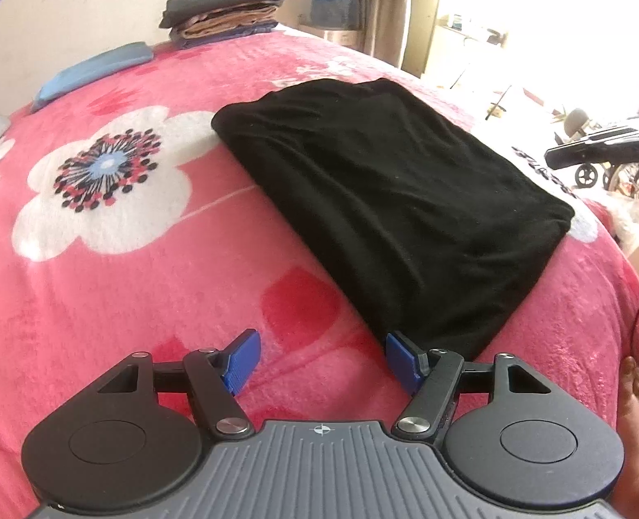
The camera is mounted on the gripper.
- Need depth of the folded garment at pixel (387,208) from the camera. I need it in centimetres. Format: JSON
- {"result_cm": 21.2}
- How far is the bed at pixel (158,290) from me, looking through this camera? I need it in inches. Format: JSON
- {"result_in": 6.8}
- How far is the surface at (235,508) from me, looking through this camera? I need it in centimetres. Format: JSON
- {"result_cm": 3.8}
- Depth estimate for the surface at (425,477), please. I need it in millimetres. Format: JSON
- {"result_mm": 44}
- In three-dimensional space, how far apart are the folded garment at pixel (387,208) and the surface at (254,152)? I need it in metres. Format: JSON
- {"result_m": 0.115}
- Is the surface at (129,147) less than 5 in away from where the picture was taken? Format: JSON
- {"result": false}
